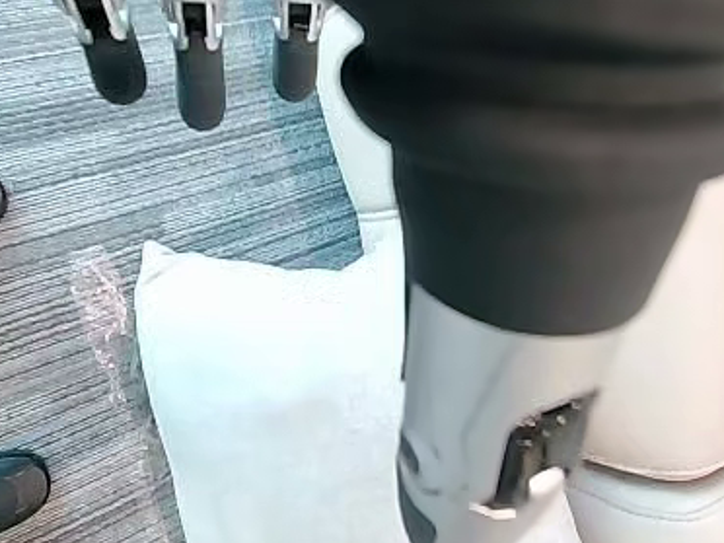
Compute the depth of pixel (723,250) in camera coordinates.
36 centimetres from the camera.
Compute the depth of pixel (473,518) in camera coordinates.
9 centimetres from the camera.
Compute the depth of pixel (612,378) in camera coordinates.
39 centimetres from the camera.
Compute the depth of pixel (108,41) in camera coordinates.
14 centimetres from the camera.
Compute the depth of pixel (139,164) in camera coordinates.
58 centimetres from the camera.
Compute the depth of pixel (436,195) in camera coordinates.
6 centimetres from the camera.
